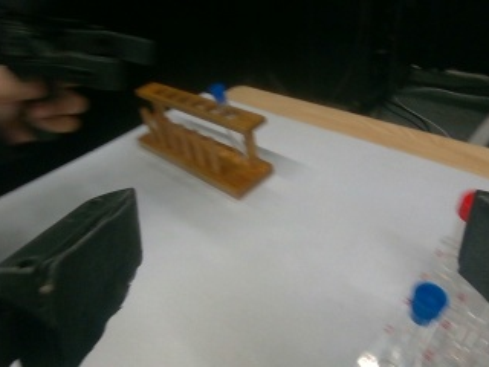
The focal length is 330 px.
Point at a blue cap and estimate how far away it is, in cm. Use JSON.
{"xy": [428, 297], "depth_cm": 16.3}
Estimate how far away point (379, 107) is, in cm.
177.4
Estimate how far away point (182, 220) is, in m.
0.399
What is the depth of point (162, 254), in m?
0.361
